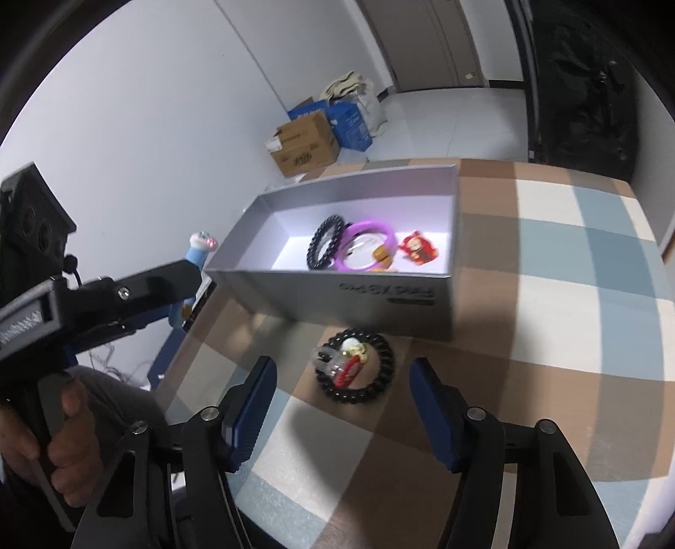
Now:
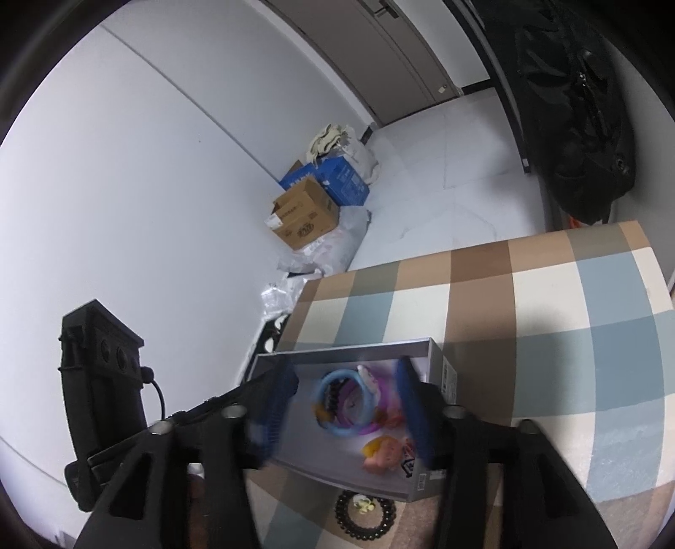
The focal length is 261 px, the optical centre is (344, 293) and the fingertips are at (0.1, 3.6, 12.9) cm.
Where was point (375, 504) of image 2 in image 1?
[369, 352]
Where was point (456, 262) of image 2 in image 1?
[465, 165]
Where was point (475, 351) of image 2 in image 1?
[480, 223]
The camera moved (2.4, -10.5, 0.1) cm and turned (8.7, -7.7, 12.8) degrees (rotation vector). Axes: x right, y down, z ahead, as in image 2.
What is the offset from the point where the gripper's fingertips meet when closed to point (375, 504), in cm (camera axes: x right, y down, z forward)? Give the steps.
In image 1: (369, 352)
Lens distortion: too large to triangulate
Depth by eye ≈ 15.2 cm
Right of the camera ≈ 2.4 cm
Down from the camera ≈ 16.4 cm
From the fingertips = (right, down, depth) − fingertips = (2.4, 16.4, 15.2) − (0.1, 3.6, 12.9) = (2.3, 12.8, 2.3) cm
Would closing now pinch that exact spot? no
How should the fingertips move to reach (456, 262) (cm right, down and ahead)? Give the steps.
In image 1: (465, 165)
Lens distortion: too large to triangulate
Depth by eye ≈ 24.6 cm
Right of the camera ≈ 11.3 cm
Down from the camera ≈ -3.2 cm
From the fingertips = (right, down, depth) − fingertips = (11.3, -3.2, 24.6) − (0.1, 3.6, 12.9) = (11.2, -6.8, 11.7) cm
Would closing now pinch that exact spot? no
